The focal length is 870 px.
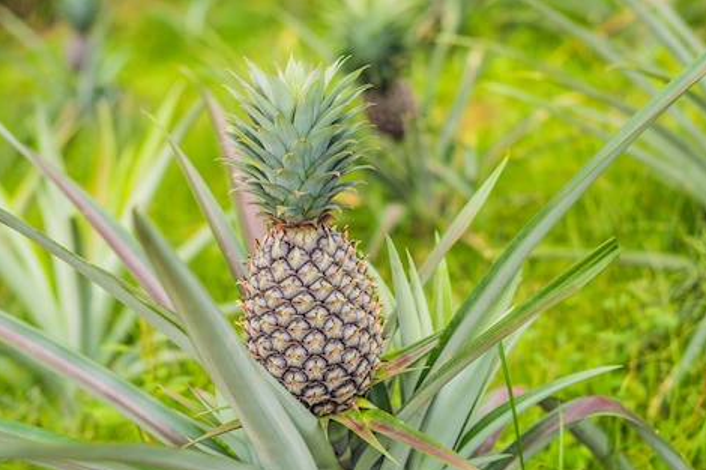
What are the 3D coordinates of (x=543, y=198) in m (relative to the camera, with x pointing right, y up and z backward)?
(0.53, 0.10, -2.45)

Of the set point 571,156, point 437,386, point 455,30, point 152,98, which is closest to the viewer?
point 437,386

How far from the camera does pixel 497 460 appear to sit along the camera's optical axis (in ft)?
3.86

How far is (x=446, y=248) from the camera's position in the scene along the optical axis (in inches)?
45.4

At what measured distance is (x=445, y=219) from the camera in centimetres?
245

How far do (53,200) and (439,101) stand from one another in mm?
1839

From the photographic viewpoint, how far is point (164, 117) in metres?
2.23

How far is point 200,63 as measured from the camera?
16.0ft

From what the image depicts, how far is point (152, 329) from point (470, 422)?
881mm

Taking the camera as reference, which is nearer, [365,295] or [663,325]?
[365,295]

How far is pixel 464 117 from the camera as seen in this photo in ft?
11.0

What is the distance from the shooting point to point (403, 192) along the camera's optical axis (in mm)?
2422

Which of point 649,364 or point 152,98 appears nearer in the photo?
point 649,364

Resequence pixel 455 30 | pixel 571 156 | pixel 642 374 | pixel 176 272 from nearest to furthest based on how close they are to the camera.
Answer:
pixel 176 272, pixel 642 374, pixel 571 156, pixel 455 30

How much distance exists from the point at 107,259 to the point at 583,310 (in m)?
1.11

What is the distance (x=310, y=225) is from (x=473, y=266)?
4.34ft

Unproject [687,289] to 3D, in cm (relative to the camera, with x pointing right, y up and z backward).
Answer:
(71, -11, -185)

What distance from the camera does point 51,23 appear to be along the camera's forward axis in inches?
262

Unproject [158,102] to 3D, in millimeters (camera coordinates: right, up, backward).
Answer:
(-927, 631, -4169)

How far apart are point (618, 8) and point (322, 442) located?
9.97 ft

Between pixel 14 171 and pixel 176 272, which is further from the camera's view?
pixel 14 171

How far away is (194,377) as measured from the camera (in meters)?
1.83

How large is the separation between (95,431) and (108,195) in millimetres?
727
